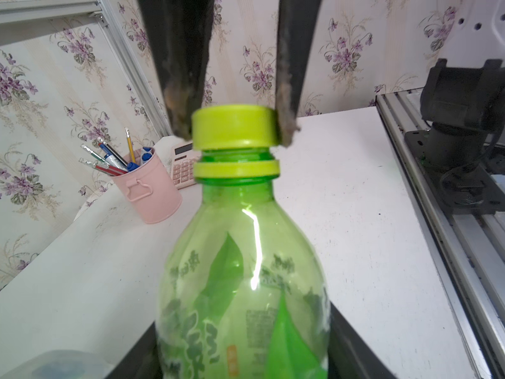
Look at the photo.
Prompt: If the image were displayed upside down on a monitor, which of the pink pen cup @ x=148, y=186 or the yellow-green cap @ x=233, y=127 would a viewer see further down the screen?
Response: The yellow-green cap

Prompt: When rendering a z-buffer whose values increase with distance from the camera, which has the larger value, the yellow-green cap @ x=233, y=127 or the pink pen cup @ x=148, y=186?
Response: The pink pen cup

Prompt: Seen from behind a backlit sign showing this photo, does the pink pen cup @ x=148, y=186 appear to the left or right of the yellow-green cap @ x=233, y=127?
Response: Right

Prompt: If your eyes travel down the frame, which of the pink pen cup @ x=148, y=186 or the yellow-green cap @ x=233, y=127 is the final one they meet?
Response: The pink pen cup

Prompt: If a cover slid in from the right edge of the image, would the pink pen cup @ x=148, y=186 be hidden after or before the yellow-green cap @ x=233, y=127?
Response: After

